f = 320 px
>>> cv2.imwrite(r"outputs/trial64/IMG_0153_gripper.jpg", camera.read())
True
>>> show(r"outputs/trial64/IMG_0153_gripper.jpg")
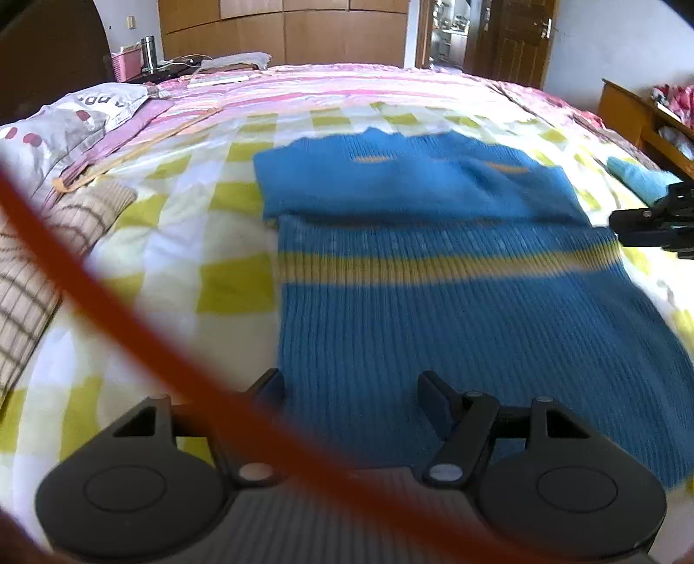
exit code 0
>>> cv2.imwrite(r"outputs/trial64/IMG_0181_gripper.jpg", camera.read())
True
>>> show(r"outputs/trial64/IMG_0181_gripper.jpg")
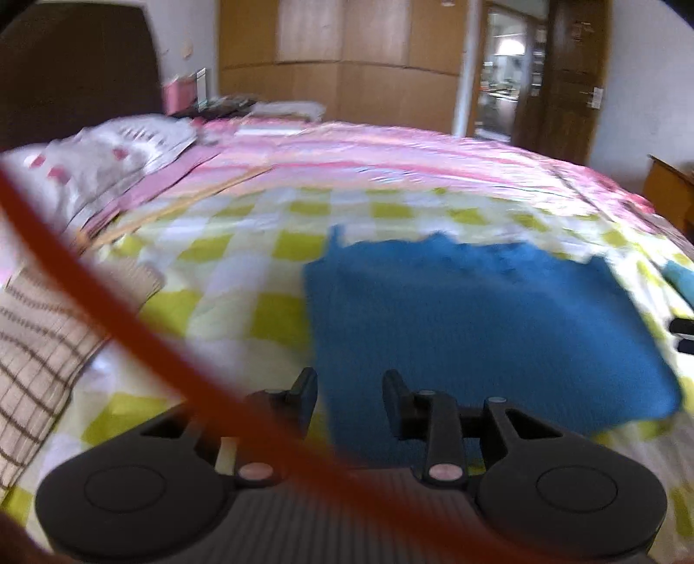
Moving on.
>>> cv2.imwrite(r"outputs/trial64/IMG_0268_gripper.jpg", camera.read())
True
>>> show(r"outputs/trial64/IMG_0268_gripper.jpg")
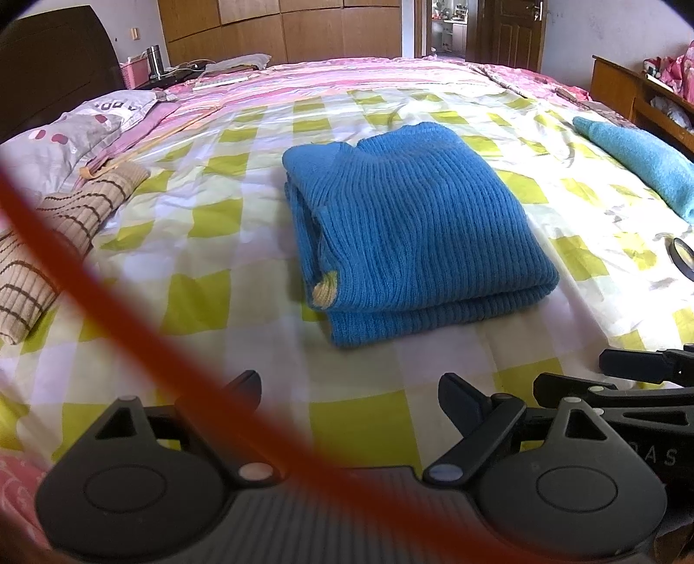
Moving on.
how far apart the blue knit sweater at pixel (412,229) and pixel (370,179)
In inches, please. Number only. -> 2.4
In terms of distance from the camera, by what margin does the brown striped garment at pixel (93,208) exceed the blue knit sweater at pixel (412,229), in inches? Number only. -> 3.8
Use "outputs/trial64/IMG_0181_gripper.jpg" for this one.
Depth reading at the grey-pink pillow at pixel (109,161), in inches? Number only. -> 15.4
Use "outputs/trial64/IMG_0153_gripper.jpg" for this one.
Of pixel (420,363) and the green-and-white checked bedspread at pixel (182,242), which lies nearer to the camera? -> pixel (420,363)
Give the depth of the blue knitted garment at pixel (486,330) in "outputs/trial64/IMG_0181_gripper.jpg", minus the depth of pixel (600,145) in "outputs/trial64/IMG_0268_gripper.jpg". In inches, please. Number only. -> -8.0
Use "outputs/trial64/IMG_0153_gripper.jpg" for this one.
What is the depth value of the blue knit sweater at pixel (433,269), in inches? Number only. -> 8.6
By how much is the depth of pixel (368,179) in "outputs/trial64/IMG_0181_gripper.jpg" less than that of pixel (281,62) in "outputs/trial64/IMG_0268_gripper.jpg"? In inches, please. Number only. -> 48.0
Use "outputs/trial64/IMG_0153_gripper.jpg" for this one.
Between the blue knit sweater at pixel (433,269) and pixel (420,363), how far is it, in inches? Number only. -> 3.0
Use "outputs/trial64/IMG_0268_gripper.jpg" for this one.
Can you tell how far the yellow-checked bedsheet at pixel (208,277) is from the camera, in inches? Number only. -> 9.4
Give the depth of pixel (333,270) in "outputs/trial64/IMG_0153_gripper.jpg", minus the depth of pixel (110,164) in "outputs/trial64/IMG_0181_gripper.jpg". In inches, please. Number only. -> -7.0
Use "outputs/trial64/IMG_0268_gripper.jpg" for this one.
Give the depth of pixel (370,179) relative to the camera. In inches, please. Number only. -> 8.6
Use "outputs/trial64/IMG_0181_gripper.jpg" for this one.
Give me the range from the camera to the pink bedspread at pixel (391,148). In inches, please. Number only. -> 30.8
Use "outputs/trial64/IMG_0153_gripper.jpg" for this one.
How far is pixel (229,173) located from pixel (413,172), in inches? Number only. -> 7.5
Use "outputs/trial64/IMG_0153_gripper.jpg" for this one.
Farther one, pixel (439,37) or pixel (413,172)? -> pixel (439,37)
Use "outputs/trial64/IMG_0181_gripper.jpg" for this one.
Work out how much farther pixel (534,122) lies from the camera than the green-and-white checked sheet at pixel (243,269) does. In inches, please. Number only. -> 87.8
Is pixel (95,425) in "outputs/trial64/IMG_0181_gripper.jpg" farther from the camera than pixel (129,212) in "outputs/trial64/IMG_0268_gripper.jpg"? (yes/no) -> no
